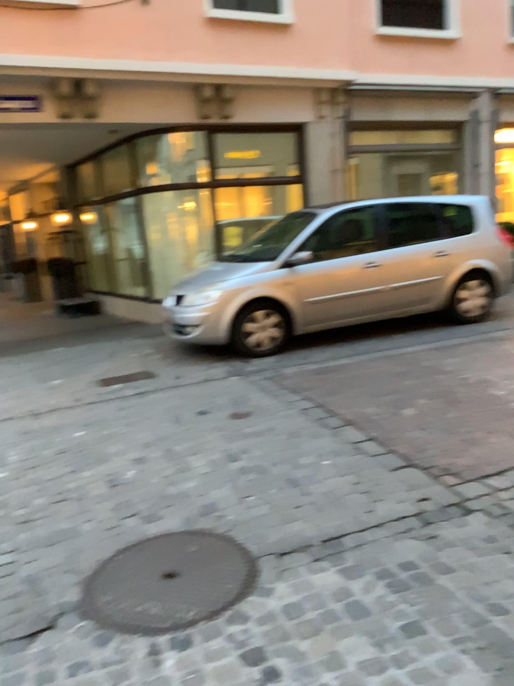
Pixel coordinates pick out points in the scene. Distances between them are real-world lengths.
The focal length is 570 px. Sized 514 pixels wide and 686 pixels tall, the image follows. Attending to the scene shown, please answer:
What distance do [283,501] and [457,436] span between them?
1270 mm

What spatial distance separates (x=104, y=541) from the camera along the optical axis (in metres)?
2.68

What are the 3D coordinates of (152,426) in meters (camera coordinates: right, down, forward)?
(-0.74, 0.65, 4.12)

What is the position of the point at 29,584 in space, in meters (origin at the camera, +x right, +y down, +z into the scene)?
(-0.94, 1.04, 2.39)

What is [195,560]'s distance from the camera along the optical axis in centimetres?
248

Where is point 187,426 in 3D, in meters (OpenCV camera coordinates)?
(-0.49, 0.64, 4.06)

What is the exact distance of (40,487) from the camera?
3250mm

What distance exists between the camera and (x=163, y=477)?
328 centimetres

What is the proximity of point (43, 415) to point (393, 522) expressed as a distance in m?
3.03

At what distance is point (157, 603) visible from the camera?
2.20 m

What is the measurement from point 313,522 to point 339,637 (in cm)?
79

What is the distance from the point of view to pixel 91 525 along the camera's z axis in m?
2.82

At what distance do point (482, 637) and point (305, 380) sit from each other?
123 inches

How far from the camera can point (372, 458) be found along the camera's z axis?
3.35 metres

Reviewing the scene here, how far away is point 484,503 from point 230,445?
5.13 ft

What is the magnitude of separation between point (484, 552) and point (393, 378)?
247cm

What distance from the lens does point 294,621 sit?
6.64ft

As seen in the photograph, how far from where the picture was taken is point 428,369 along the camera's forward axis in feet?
15.9
